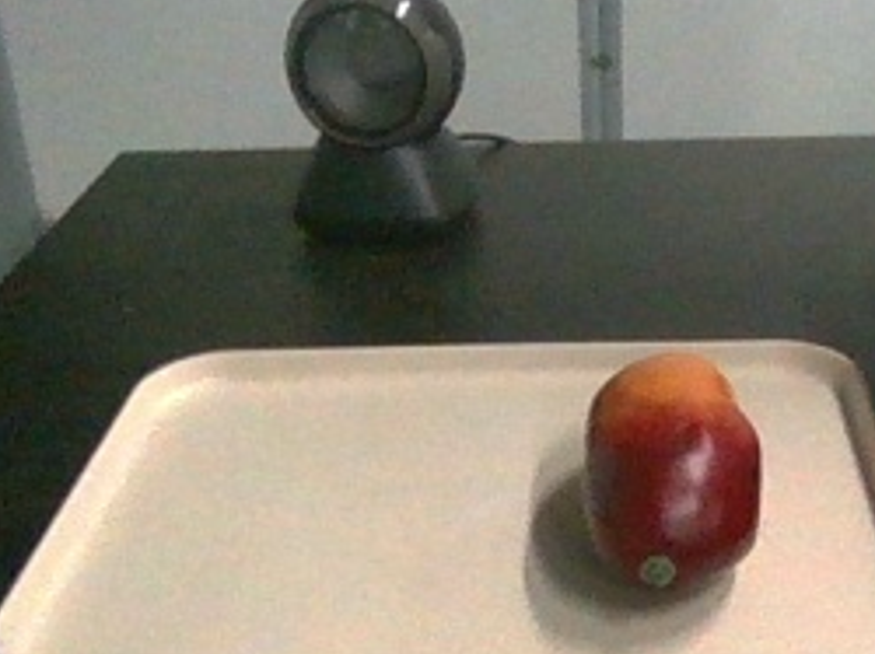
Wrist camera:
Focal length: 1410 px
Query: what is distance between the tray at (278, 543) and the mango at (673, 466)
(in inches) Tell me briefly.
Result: The tray at (278, 543) and the mango at (673, 466) sit about 6.1 in from each other.
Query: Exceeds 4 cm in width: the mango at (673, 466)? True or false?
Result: true
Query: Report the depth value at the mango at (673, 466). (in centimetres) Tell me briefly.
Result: From the lens, the mango at (673, 466) is about 44.5 cm away.
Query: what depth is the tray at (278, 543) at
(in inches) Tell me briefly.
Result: The tray at (278, 543) lies at roughly 19.9 in from the camera.
